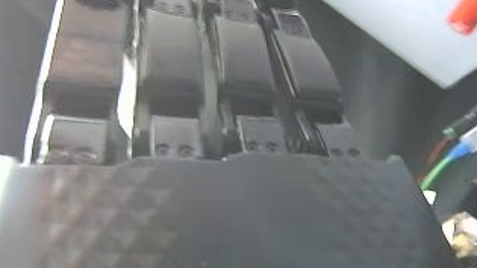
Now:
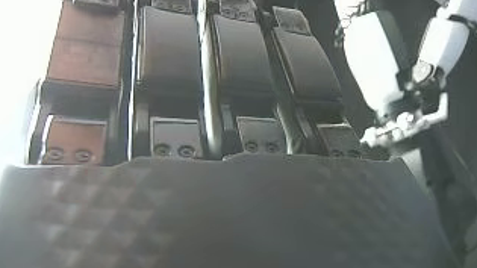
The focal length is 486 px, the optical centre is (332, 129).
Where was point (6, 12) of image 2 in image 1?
out of view
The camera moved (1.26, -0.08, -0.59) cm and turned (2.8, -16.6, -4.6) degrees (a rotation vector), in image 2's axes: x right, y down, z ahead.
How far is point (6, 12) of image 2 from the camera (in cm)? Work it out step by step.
Same point in image 1: out of view, so can't triangulate
Depth ≈ 63.5 cm
